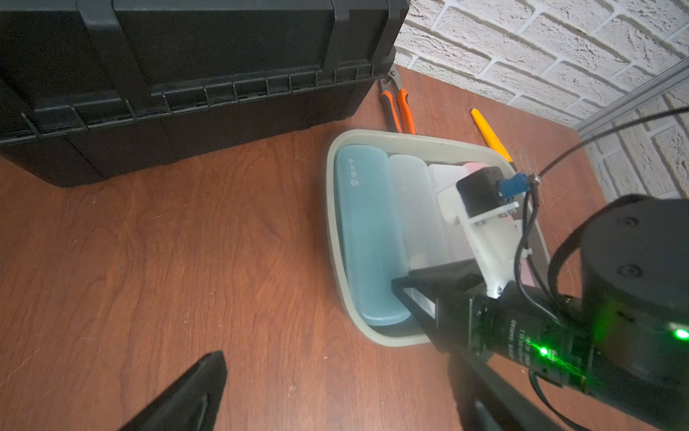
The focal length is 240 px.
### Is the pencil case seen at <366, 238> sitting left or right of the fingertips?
right

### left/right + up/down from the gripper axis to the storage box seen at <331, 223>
left by 0.9 cm, down by 3.6 cm

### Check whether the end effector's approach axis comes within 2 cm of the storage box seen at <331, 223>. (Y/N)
N

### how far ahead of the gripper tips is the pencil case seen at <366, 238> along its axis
21.0 cm

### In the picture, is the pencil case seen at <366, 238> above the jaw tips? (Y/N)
Y

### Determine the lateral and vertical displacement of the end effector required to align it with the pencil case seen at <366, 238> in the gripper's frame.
right by 3.6 cm, down by 7.4 cm

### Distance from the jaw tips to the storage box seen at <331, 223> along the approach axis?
17.6 cm

